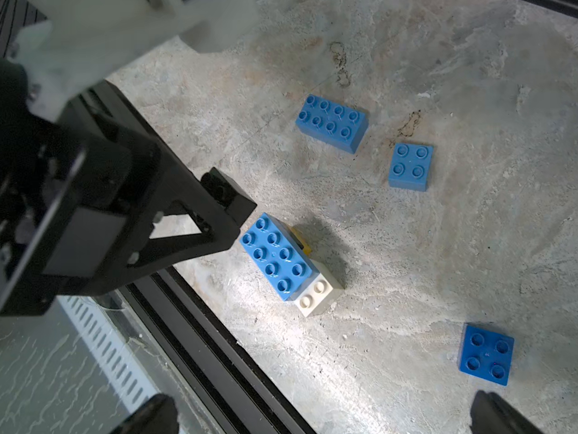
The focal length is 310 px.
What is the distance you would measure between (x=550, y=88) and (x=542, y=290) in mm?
151

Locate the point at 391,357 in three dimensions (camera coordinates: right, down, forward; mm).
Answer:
(86, 109, 245)

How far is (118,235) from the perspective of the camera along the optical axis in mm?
132

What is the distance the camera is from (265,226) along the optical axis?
0.806ft

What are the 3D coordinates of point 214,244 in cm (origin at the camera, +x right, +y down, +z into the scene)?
(-4.1, 1.5, 18.2)

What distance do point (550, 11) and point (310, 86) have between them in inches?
8.39

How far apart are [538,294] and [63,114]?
294 mm

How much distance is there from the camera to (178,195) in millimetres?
144

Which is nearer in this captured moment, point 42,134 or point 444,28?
point 42,134

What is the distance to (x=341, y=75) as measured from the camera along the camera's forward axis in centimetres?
31.0

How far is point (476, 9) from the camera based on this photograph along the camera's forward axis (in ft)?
0.890

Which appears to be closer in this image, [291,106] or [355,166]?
[355,166]

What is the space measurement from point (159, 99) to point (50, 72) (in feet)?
1.009

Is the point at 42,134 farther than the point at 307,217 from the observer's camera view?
No

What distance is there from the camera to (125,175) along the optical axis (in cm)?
12.0

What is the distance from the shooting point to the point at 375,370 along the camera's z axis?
9.74 inches

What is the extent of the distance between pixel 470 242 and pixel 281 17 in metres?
0.293

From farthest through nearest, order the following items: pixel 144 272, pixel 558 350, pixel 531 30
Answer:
pixel 531 30, pixel 558 350, pixel 144 272

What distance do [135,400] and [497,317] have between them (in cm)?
35.4

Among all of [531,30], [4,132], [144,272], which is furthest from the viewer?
[531,30]

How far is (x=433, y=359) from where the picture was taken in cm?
23.2

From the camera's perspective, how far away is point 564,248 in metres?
0.212

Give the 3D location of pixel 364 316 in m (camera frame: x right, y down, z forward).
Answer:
(0.067, 0.080, 0.259)
